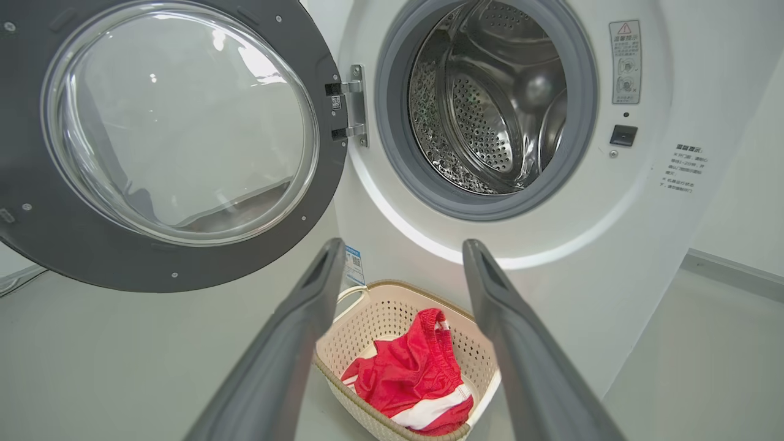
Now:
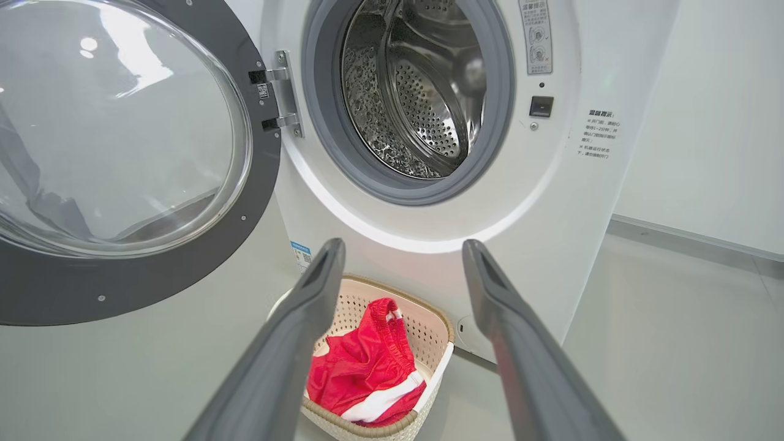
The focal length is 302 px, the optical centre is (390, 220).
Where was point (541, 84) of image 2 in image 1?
[626, 114]
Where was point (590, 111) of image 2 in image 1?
[678, 145]
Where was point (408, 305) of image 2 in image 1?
[457, 317]
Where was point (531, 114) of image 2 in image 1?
[612, 142]
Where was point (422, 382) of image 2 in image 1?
[469, 396]
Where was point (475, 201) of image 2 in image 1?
[539, 222]
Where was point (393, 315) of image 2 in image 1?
[440, 325]
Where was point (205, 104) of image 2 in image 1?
[288, 113]
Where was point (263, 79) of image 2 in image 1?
[338, 92]
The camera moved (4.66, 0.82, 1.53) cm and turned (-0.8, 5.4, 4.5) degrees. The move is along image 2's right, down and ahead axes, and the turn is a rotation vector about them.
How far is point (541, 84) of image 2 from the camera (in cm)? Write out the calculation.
Same point in image 1: (626, 114)
Lens distortion: too large to triangulate
Estimated depth ~ 29.8 cm
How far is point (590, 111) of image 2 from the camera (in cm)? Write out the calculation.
Same point in image 1: (678, 145)
Lens distortion: too large to triangulate
Estimated depth ~ 27.3 cm
